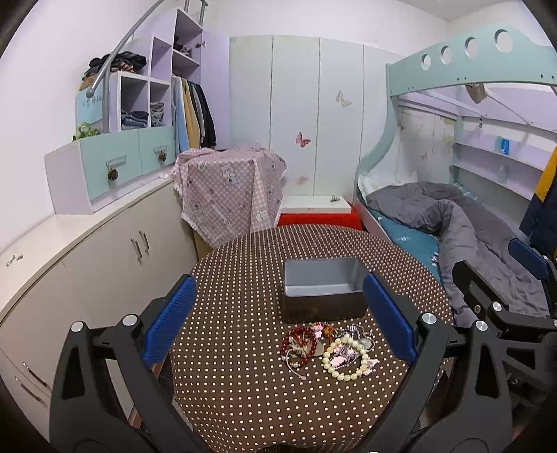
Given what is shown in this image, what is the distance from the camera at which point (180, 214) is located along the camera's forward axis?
1.13 m

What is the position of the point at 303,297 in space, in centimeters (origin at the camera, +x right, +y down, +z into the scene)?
(3.4, 11.9, 29.8)

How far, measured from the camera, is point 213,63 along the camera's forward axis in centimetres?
135.9

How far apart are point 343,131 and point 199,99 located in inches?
45.64

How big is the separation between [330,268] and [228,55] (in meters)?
1.76

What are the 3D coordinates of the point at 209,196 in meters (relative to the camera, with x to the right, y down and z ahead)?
(-0.385, -0.107, 1.147)

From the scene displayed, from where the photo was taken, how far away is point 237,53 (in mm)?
1390

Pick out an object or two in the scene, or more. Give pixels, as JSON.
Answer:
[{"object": "open grey-lined box", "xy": [324, 291]}, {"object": "dotted table", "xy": [244, 401]}]

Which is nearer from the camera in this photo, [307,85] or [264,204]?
[264,204]

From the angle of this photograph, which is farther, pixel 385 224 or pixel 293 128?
pixel 293 128

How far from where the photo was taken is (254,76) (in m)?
1.48

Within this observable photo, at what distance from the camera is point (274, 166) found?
1.50m

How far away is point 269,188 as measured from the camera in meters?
1.38

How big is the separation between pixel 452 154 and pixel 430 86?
1120mm

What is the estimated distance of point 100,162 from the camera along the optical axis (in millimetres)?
594

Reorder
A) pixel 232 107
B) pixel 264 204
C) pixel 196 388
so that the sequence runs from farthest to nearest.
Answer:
pixel 232 107, pixel 264 204, pixel 196 388

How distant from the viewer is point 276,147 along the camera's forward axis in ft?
5.66

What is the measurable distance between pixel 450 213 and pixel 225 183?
122.7 cm
